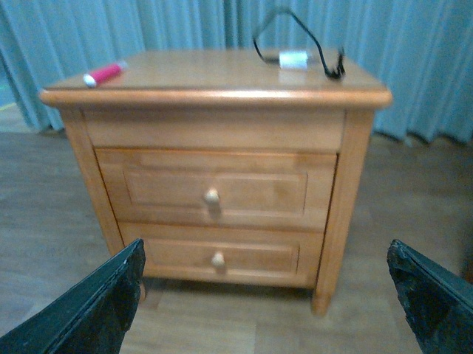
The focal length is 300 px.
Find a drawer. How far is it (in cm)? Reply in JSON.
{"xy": [279, 191], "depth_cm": 46.2}
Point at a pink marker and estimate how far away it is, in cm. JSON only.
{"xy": [102, 74], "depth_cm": 43.1}
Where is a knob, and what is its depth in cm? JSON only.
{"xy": [217, 259], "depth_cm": 54.4}
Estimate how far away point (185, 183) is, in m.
0.47
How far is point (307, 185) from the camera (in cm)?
45.1
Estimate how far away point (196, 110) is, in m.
0.41
